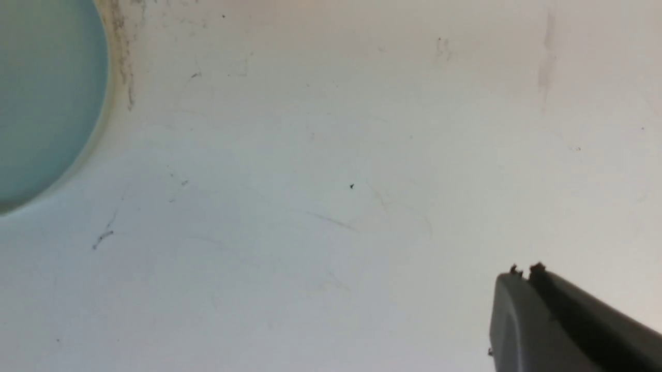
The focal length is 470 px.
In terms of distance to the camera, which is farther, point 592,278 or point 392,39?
point 392,39

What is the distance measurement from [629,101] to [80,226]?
351 mm

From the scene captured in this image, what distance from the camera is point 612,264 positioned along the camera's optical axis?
275 mm

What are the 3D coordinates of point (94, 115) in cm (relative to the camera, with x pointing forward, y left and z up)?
(30.8, 16.0, 5.1)

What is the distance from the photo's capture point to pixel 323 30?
1.002 ft

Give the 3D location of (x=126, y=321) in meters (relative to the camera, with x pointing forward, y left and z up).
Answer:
(0.294, 0.133, -0.079)

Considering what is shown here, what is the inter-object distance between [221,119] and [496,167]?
6.93 inches

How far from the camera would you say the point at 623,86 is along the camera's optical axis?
28.7cm

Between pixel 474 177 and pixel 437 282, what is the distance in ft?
0.221

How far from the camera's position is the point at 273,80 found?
0.998 ft

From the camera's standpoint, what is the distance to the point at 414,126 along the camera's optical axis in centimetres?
29.4

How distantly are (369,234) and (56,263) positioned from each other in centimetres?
20.1

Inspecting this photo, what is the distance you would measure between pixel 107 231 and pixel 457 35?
10.04 inches

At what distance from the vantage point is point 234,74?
30.7cm

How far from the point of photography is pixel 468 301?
279 mm

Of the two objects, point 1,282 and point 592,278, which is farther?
point 1,282

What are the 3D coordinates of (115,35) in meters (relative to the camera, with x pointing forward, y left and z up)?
(0.316, 0.151, 0.107)

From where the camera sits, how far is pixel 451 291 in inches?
11.04

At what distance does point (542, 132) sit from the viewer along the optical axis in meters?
0.288

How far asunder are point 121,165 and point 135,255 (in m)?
0.059

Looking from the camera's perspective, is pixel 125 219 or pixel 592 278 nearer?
pixel 592 278
